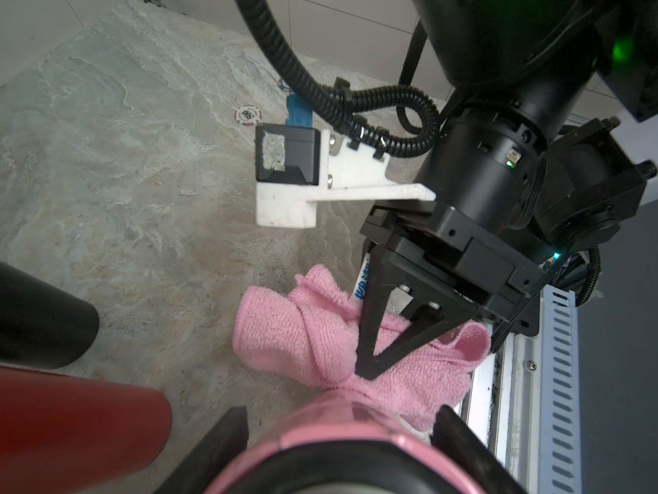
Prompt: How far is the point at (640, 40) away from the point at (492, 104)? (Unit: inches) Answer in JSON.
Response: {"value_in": 2.1}

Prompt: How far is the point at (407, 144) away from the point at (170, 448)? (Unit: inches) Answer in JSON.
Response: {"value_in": 11.8}

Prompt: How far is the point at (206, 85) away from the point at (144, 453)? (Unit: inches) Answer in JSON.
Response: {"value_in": 18.4}

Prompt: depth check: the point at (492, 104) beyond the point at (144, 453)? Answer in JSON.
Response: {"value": false}

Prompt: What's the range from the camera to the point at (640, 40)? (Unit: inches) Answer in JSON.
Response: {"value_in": 4.4}

